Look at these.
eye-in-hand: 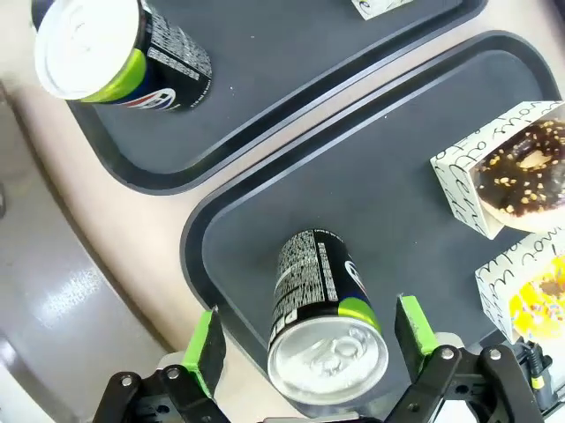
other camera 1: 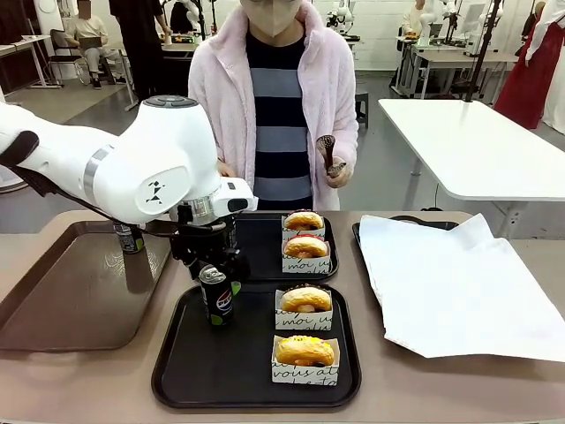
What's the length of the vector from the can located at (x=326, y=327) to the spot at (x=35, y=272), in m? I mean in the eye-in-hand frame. 0.248 m
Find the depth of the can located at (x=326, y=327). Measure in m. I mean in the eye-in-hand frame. 0.121 m
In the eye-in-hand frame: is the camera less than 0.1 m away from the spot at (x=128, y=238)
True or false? False
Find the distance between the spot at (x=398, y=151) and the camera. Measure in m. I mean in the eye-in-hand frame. 0.217 m
